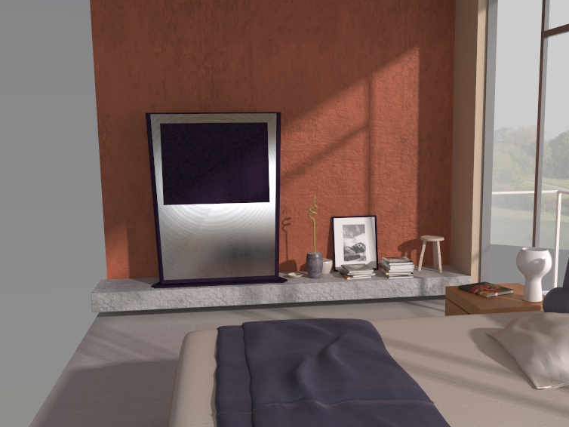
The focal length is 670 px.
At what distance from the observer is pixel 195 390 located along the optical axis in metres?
2.91

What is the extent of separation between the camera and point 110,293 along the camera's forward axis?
6035 millimetres

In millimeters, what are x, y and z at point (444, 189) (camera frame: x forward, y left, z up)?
(6859, -1649, 246)

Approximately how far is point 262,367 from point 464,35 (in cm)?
451

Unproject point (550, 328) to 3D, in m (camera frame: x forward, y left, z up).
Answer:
(3.12, -1.27, -0.55)

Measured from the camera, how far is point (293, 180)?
6.68 meters

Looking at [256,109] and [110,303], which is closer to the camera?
[110,303]

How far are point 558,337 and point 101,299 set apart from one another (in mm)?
4187

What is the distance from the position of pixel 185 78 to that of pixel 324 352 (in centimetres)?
396

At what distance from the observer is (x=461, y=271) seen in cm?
662

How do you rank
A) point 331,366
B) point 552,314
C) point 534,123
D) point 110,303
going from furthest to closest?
point 534,123, point 110,303, point 552,314, point 331,366

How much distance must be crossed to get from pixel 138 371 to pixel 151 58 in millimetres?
3048

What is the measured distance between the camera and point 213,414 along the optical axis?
2.65m

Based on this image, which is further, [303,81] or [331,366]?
[303,81]

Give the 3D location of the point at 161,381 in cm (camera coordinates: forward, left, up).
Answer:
(457, 84, -115)

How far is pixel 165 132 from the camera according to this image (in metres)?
6.10

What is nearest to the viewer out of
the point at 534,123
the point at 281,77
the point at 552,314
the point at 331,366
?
the point at 331,366

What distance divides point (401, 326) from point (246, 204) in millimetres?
2739

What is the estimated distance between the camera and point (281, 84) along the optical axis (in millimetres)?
6555

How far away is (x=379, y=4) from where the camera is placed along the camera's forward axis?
657cm

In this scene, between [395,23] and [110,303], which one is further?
[395,23]

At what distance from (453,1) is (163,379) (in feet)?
15.0

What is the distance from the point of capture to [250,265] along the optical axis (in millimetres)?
6243
